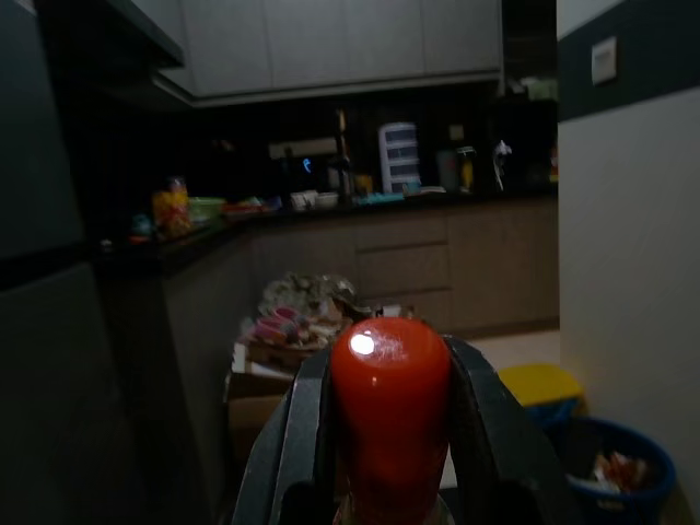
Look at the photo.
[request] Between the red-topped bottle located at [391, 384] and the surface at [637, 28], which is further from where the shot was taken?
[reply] surface at [637, 28]
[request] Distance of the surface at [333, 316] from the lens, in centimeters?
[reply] 180.8
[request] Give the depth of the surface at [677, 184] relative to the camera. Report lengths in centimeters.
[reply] 86.3
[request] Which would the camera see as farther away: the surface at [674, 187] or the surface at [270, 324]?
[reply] surface at [270, 324]
